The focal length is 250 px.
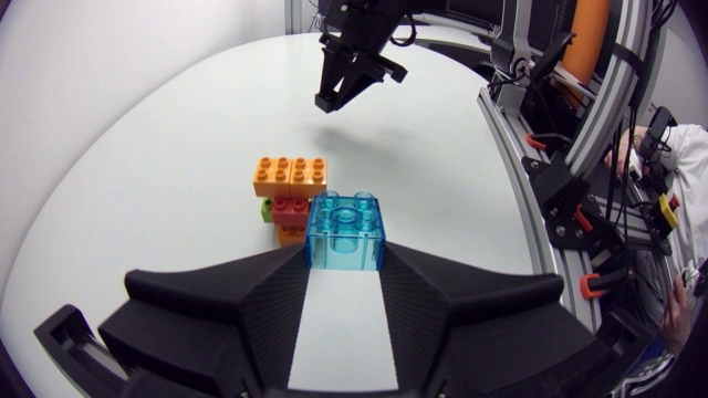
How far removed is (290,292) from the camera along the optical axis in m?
0.076

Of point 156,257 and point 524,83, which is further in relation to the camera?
point 524,83

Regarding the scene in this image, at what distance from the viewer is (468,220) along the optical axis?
0.910ft

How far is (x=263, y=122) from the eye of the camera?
412mm

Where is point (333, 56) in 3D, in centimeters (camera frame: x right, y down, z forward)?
(-1.3, -17.6, 33.0)

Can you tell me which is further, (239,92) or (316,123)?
(239,92)

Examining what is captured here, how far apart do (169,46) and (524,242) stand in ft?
3.190

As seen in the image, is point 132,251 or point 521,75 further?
point 521,75

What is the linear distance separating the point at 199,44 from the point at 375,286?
3.062 ft

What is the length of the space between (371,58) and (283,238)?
24.4cm

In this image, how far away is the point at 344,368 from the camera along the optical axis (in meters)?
0.165

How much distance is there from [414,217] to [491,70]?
992 millimetres

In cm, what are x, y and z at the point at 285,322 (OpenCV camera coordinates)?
(-1.8, 4.5, 6.9)

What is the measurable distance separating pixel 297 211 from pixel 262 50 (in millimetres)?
758

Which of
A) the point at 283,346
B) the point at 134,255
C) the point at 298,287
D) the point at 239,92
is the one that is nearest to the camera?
the point at 283,346

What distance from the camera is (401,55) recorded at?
0.735 m

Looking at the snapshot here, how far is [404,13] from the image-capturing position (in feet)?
0.863

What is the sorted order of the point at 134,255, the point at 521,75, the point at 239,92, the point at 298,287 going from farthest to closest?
the point at 239,92 → the point at 521,75 → the point at 134,255 → the point at 298,287

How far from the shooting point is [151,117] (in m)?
0.441

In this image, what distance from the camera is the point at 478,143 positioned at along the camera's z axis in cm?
39.7

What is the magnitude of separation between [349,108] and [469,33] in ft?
5.333

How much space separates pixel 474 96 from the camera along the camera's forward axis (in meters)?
0.544

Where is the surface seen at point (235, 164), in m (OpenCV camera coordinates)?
(-0.152, -0.022, 0.334)
